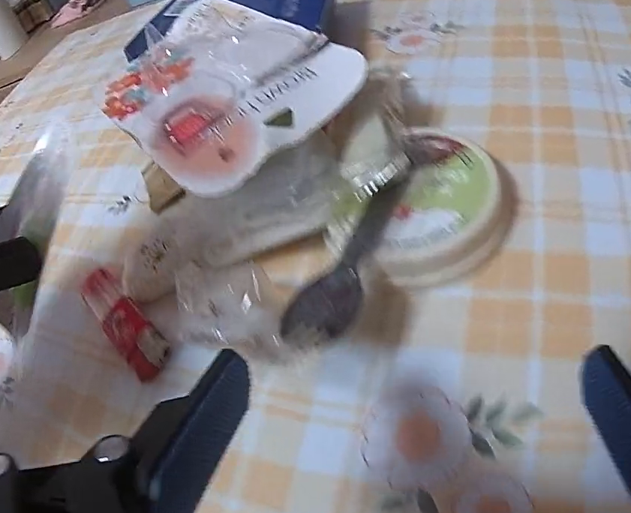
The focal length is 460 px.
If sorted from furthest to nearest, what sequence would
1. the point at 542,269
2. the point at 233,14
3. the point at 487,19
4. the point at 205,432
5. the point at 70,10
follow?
the point at 70,10, the point at 487,19, the point at 233,14, the point at 542,269, the point at 205,432

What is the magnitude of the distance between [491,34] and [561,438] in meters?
0.28

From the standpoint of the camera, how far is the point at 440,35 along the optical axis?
302mm

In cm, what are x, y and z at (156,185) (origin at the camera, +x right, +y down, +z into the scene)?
(-10.5, -4.4, 28.6)

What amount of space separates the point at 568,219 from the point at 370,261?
9.2cm

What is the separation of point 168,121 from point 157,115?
0.045 ft

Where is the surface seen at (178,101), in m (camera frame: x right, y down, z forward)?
(-0.074, -0.078, 0.226)

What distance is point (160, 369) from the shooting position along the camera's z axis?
0.21 meters

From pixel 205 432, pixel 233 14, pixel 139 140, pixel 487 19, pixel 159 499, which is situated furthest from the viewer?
pixel 487 19

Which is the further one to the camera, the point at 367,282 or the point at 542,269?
the point at 367,282

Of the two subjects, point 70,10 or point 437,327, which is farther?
point 70,10

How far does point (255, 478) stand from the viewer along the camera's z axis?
0.539 feet

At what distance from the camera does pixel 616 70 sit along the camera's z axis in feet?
0.76

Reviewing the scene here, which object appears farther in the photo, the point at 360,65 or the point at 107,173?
the point at 107,173

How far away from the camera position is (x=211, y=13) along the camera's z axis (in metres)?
0.26

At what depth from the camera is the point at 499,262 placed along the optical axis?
0.18m

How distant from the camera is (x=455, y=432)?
15.1cm

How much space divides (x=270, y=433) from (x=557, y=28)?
0.32 m

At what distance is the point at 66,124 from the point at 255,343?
1.197ft

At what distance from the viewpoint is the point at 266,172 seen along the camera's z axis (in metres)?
0.21

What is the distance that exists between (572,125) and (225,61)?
19.2cm

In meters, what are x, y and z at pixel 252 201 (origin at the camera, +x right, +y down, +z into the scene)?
(-0.030, -0.026, 0.218)

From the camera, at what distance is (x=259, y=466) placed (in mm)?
167
